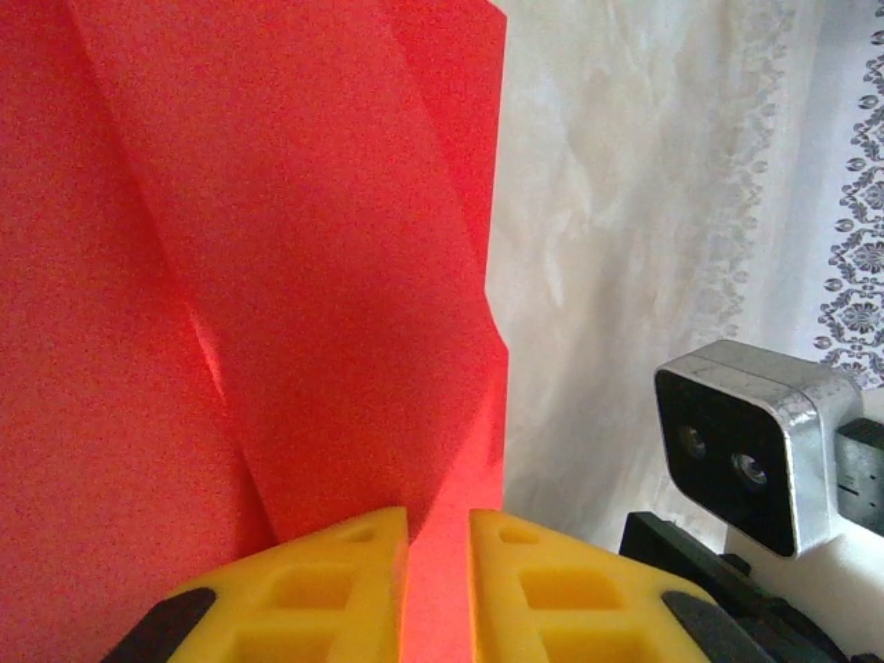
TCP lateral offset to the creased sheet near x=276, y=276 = 2.1 cm to the left
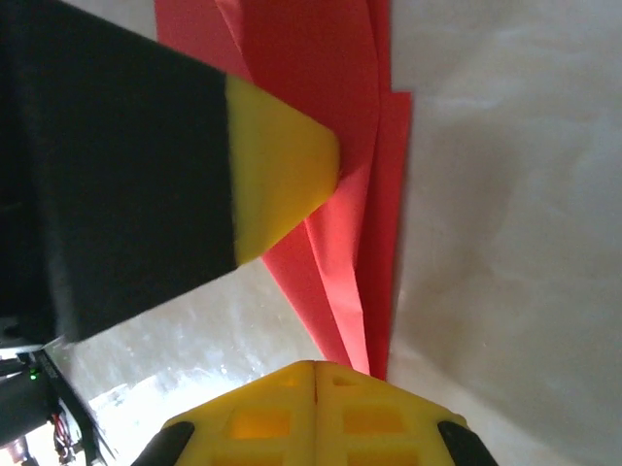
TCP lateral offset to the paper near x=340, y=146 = 0.7 cm to the right
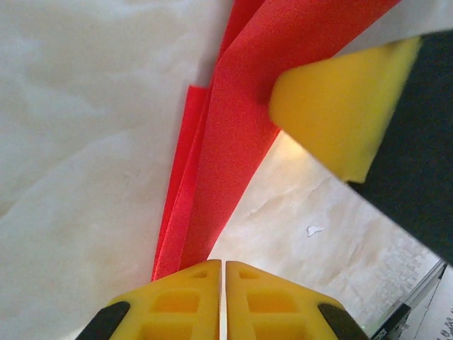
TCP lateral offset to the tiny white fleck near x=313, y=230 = 5.0 cm to the right
